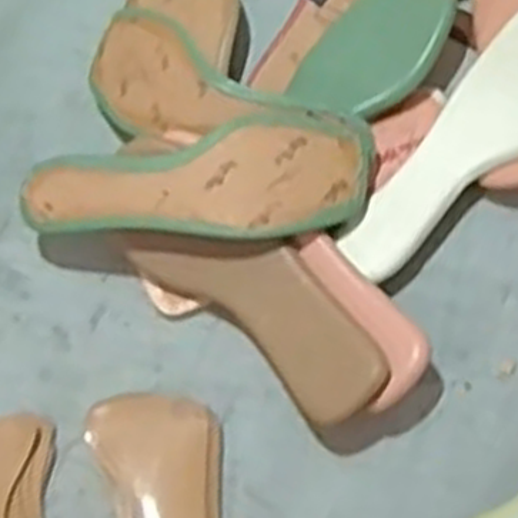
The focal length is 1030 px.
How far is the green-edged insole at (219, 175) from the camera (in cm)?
67.1
